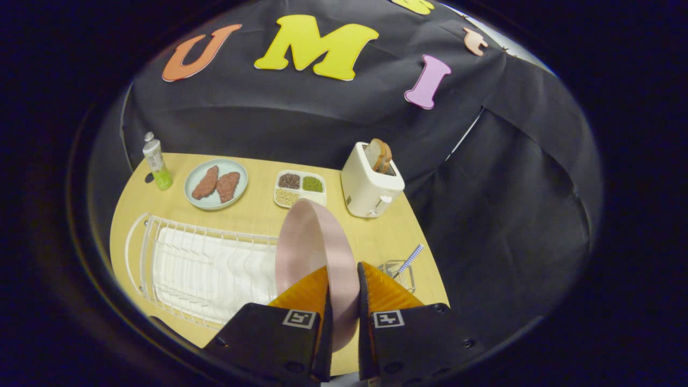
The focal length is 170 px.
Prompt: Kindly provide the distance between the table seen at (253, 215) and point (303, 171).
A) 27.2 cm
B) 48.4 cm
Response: A

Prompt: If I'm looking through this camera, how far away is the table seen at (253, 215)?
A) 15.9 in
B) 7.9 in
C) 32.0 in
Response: A

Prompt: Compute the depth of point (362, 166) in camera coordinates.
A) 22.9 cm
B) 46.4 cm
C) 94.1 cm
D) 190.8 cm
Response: B

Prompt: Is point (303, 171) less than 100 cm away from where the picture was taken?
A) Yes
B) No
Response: A

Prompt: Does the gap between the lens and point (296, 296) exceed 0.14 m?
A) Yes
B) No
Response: B

